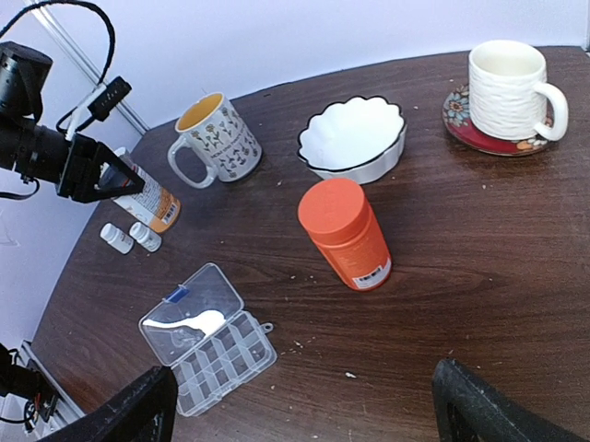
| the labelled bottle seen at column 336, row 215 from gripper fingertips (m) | 0.141 |
